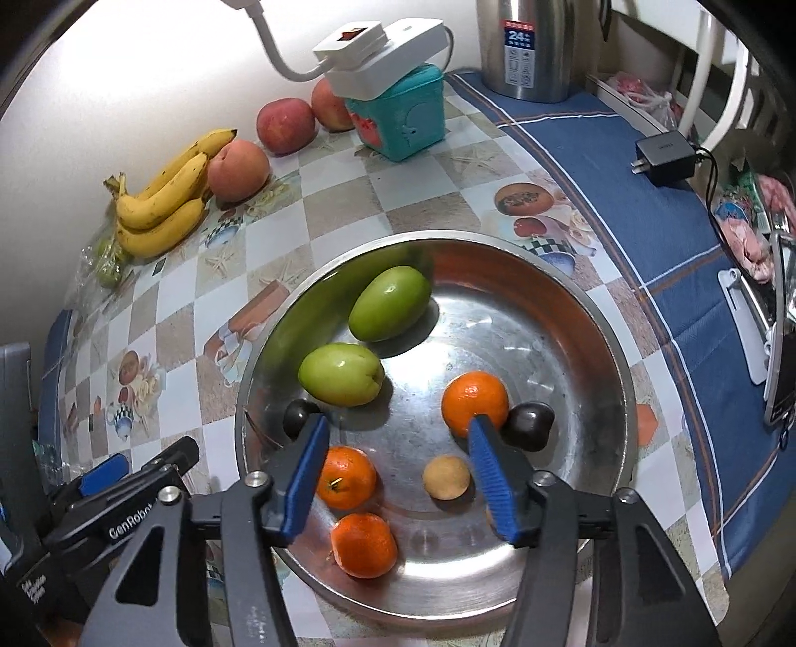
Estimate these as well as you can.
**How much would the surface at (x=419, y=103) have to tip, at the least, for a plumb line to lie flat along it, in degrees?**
7

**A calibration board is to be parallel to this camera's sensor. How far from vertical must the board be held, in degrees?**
65

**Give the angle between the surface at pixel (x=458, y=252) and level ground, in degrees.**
60

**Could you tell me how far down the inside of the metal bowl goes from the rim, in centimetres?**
3.1

